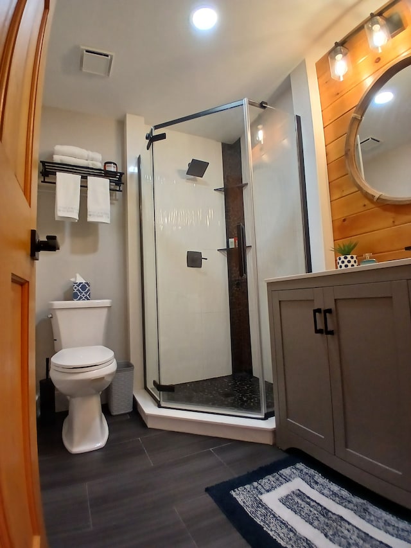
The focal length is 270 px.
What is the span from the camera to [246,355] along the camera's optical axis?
2252 mm

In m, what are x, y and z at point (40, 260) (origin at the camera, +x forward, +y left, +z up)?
(2.12, 1.30, 0.11)

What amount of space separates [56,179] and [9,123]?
190 centimetres

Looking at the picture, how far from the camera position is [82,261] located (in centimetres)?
228

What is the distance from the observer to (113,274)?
238cm

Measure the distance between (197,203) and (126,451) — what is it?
6.45 feet

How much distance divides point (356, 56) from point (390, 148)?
25.8 inches

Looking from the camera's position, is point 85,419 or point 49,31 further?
point 85,419

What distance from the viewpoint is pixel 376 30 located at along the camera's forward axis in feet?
4.72

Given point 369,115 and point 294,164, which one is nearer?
point 369,115

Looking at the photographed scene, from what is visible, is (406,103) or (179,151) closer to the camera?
(406,103)

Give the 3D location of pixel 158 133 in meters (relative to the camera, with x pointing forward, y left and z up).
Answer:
(2.27, 0.40, 1.18)

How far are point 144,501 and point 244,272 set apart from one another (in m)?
1.56

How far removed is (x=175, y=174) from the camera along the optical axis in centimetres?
244

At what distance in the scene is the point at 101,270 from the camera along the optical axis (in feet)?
7.70

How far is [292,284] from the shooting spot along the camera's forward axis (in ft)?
4.54

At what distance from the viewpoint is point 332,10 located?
1.58 meters

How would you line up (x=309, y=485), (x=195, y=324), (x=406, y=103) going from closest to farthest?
(x=309, y=485) < (x=406, y=103) < (x=195, y=324)

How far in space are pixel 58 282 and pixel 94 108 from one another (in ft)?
4.96

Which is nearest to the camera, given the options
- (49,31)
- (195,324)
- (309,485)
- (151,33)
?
(49,31)

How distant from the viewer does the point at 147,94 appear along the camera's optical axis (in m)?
2.17

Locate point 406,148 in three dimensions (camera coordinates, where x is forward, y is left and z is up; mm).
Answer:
(1370, -1021, 638)

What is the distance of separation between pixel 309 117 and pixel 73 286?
2.15m
